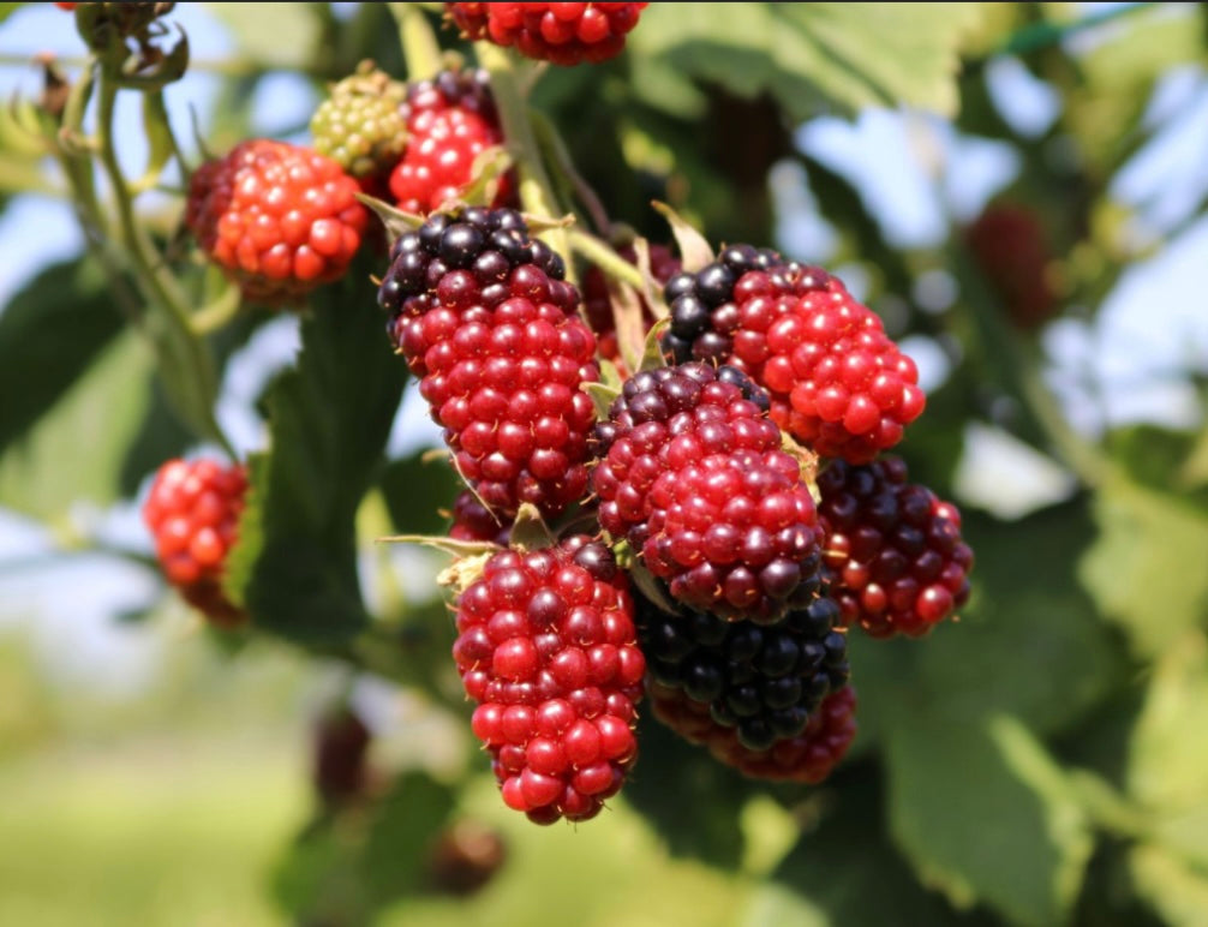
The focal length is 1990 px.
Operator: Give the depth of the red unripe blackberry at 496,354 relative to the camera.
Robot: about 18.2 centimeters
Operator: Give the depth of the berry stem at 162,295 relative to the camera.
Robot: about 24.4 centimeters
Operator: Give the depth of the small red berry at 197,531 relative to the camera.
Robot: about 25.7 centimeters
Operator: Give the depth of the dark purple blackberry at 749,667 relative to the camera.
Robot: about 18.4 centimeters
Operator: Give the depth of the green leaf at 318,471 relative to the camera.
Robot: about 24.7 centimeters
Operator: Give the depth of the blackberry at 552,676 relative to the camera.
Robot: about 17.8 centimeters
